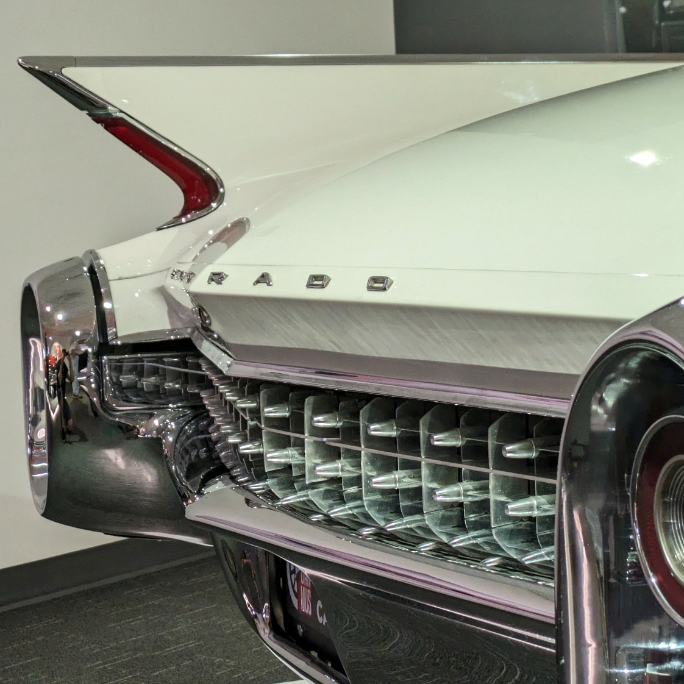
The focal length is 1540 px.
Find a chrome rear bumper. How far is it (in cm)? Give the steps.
Position in the image: (364, 554)
Edges: (189, 505), (552, 609)
Span in the image = sqrt((552 - 189)**2 + (609 - 505)**2) = 378 px
Actual span ~ 36.7 cm
Depth = focal length * actual span / span in the image = 1540 * 36.7 / 378 = 149.5 cm
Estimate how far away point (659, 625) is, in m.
1.142
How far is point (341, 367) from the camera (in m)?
1.489
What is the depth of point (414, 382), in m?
1.406
